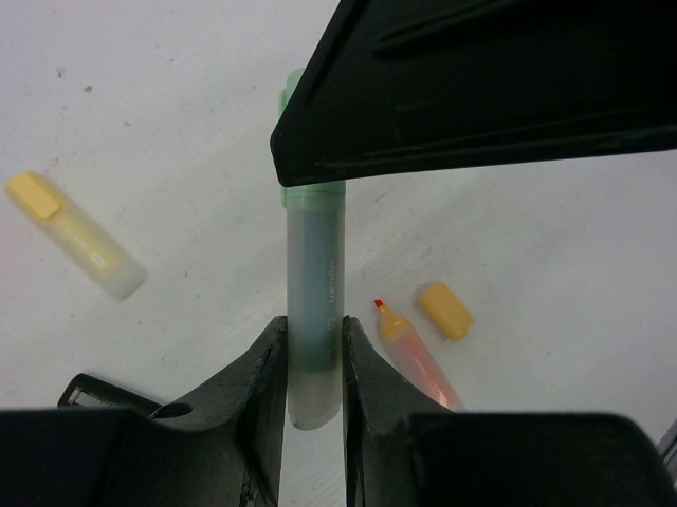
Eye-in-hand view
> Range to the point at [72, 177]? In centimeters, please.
30.5cm.
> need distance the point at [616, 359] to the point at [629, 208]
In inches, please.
5.6in.
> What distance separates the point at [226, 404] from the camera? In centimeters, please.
7.7cm.
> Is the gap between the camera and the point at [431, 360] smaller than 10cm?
No.
